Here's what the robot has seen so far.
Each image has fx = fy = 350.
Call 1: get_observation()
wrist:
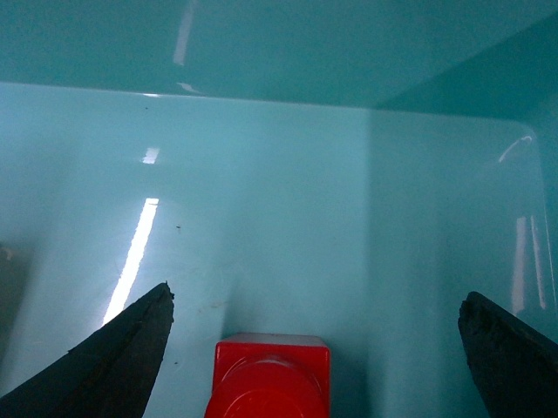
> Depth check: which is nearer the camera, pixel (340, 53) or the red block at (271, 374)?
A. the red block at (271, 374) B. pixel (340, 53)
A.
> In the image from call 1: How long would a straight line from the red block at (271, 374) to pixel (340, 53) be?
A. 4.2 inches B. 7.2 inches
A.
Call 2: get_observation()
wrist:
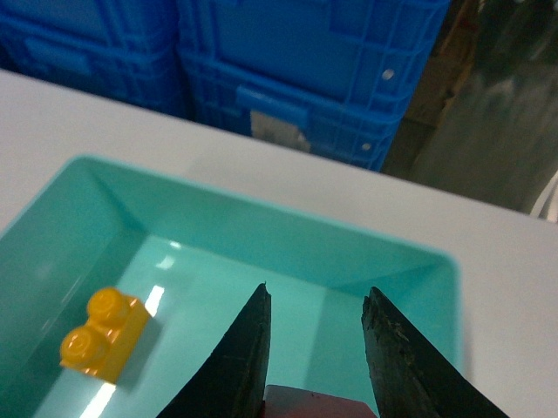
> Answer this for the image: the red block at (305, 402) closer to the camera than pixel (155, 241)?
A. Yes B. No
A.
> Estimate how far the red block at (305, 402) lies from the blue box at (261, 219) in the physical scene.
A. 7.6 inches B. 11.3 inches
A.
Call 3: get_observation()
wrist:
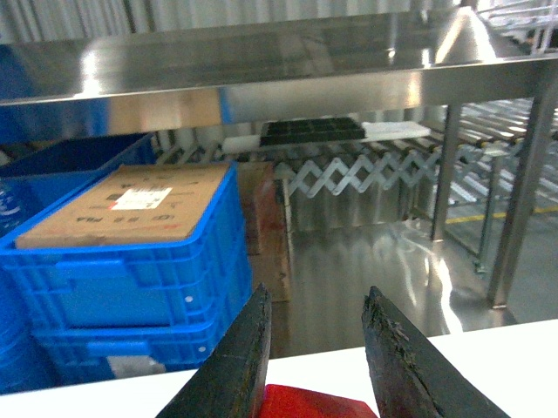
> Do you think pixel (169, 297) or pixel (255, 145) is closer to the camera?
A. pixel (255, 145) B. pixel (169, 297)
B.
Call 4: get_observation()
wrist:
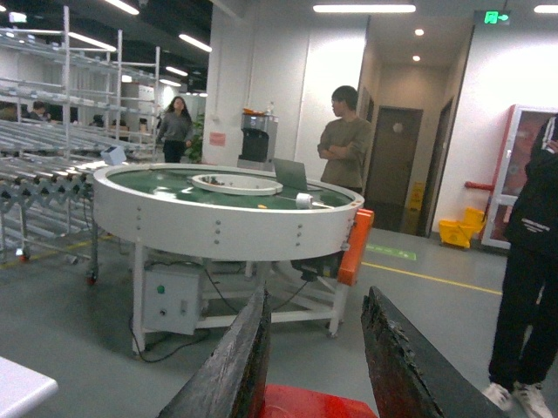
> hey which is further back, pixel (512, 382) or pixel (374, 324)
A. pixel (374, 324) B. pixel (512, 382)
B.
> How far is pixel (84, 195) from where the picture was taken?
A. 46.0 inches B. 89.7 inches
B.
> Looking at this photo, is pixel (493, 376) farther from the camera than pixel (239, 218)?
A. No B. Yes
B.
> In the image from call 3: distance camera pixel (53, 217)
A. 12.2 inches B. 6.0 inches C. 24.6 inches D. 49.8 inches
C.
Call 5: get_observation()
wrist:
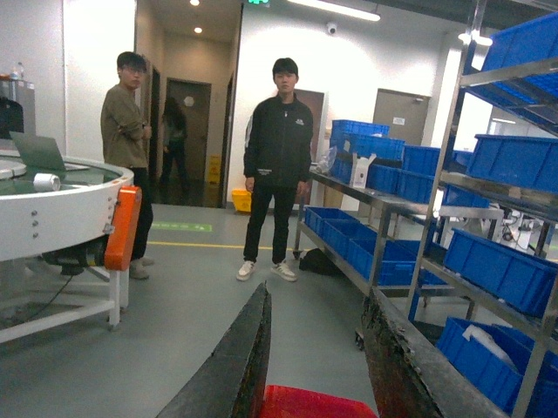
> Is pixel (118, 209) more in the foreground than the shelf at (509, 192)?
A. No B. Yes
A.
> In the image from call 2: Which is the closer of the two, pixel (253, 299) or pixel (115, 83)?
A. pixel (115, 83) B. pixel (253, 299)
B.
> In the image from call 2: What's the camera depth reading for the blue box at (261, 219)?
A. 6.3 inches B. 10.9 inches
B.
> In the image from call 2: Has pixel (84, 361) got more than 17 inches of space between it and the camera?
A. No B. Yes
A.
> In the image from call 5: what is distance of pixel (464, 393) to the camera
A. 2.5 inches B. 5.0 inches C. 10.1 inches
A.
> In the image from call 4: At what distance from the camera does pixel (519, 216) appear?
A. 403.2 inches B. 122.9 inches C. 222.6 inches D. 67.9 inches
D.
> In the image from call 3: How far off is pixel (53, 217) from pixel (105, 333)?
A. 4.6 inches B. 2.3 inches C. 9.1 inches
C.
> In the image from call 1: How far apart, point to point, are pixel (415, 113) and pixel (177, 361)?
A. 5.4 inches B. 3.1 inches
A.
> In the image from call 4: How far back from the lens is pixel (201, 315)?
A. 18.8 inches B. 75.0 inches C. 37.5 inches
B.
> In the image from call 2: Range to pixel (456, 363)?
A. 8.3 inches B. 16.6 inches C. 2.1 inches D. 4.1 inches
A.
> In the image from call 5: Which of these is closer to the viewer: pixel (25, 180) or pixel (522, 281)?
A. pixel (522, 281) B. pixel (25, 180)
A.
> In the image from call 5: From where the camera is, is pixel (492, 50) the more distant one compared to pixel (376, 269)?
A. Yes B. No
B.
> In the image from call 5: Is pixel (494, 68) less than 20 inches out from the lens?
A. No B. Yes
A.
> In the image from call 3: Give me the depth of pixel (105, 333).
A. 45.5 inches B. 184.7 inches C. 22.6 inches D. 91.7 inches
C.
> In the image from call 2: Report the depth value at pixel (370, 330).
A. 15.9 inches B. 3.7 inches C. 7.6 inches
B.
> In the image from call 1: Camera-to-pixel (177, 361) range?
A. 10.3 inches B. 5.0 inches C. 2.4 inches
B.
